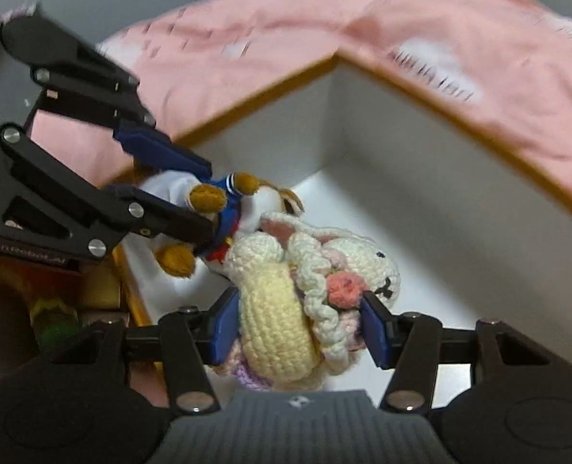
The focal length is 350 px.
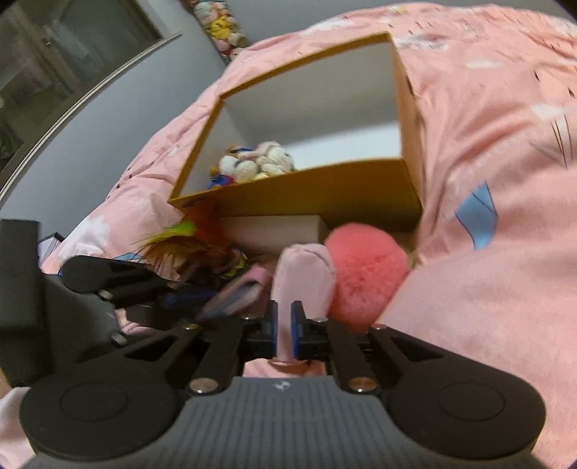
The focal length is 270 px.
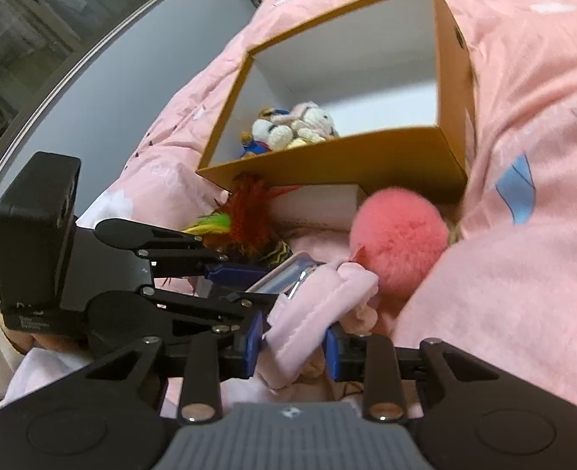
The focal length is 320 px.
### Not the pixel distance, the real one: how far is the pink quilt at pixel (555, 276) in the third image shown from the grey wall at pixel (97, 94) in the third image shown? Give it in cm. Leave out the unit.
170.9

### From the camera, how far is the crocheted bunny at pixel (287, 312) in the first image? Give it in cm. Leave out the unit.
13.4

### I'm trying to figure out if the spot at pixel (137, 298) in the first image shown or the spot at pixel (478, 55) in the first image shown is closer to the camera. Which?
spot at pixel (137, 298) in the first image shown

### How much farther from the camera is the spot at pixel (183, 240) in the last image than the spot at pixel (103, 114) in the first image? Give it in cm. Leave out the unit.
7.5

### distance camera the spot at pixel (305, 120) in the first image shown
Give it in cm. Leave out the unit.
29.3

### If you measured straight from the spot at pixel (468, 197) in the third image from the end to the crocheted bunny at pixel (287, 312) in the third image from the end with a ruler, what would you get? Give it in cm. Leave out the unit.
15.0

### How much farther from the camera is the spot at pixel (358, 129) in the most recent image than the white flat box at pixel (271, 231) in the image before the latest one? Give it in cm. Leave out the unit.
8.4

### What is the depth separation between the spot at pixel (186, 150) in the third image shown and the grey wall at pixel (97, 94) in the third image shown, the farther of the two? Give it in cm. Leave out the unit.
81.5

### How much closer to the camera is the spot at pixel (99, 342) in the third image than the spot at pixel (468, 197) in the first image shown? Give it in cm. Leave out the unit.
8.3

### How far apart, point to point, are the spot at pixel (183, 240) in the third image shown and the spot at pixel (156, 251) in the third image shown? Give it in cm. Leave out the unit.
2.8

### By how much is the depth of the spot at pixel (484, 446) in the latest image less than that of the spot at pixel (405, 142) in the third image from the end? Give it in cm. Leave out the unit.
20.4

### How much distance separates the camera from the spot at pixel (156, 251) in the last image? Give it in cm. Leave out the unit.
21.2

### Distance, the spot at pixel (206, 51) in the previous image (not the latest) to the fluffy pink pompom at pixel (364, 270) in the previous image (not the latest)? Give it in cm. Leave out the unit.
234.9

